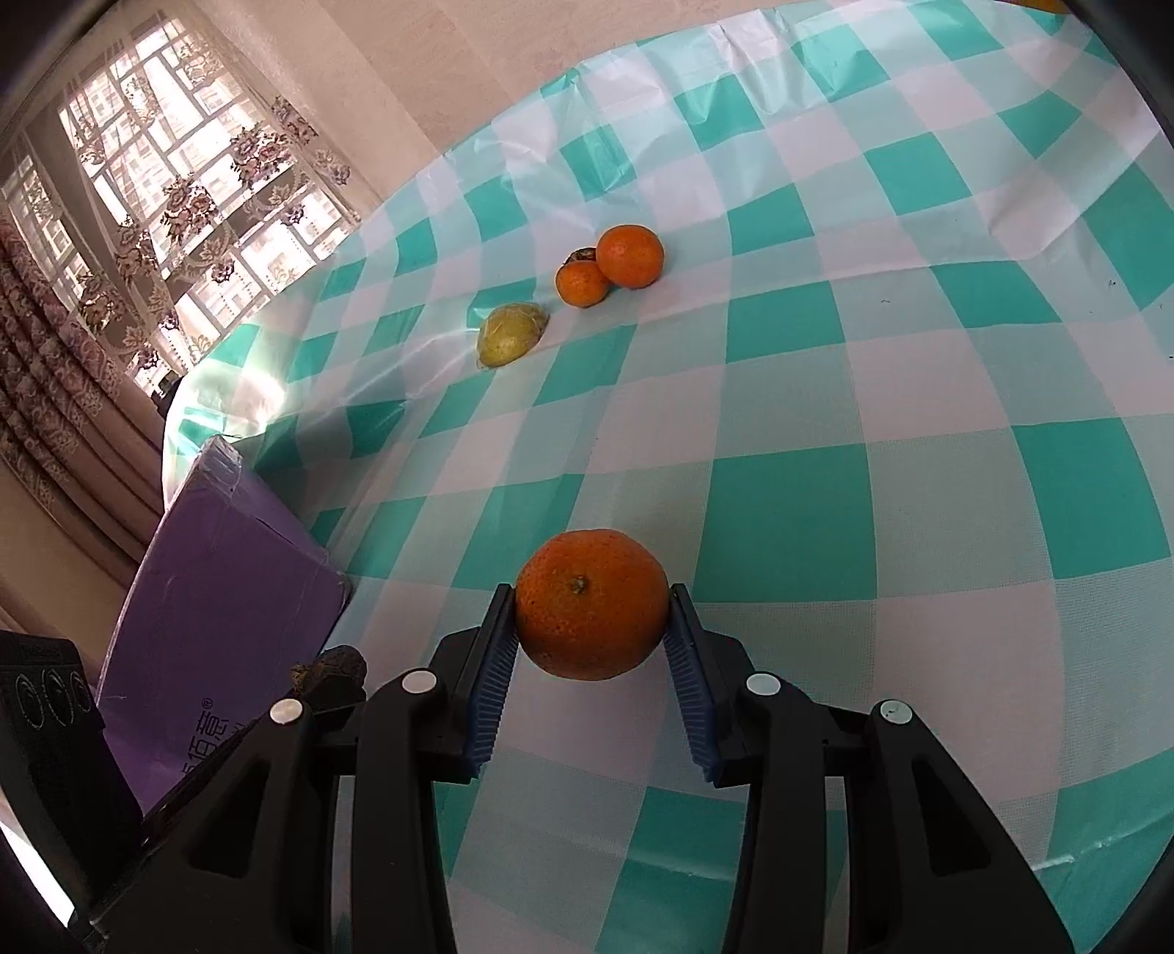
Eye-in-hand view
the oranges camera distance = 255 mm
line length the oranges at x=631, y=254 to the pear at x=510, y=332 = 101 mm
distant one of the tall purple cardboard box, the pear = The pear
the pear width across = 60 mm
